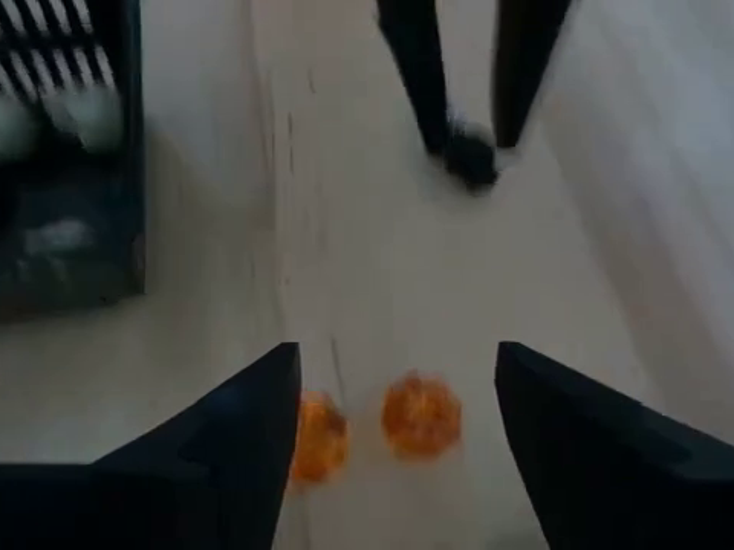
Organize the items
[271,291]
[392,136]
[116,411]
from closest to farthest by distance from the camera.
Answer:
1. [116,411]
2. [271,291]
3. [392,136]

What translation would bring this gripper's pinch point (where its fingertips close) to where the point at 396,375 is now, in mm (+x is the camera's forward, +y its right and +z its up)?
(43, 2, -11)

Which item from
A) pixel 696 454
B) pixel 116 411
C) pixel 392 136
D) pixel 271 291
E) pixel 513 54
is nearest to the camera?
pixel 696 454

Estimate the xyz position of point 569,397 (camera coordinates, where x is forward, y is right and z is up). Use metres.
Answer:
(0.078, 0.031, -0.019)

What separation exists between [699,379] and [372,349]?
10.5cm

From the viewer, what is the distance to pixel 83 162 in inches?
6.92

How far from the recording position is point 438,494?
0.14 metres

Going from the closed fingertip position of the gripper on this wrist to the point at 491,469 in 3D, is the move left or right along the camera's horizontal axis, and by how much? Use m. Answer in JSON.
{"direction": "right", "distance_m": 0.029}

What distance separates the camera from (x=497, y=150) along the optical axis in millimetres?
200

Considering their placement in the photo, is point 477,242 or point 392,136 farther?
point 392,136

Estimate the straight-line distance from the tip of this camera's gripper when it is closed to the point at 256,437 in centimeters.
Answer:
4.3

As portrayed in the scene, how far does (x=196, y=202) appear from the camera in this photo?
6.89 inches

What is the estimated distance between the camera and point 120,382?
0.467 feet

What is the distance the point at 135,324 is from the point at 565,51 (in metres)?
0.22

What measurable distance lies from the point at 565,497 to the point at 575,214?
0.434ft

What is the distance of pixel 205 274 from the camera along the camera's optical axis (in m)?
0.16

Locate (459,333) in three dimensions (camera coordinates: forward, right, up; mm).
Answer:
(161, 29, -19)

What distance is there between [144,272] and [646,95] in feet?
0.73

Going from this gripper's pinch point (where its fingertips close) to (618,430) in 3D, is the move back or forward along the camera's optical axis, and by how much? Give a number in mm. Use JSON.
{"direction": "back", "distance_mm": 42}

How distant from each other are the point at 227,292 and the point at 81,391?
51 millimetres

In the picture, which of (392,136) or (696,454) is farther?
(392,136)

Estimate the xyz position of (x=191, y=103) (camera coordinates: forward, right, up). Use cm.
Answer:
(19.7, -7.0, 6.9)

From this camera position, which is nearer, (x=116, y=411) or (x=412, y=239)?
(x=116, y=411)

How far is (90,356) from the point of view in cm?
14.5

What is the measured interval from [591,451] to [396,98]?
0.17m

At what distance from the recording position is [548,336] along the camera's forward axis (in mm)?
164

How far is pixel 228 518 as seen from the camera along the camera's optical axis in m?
0.06
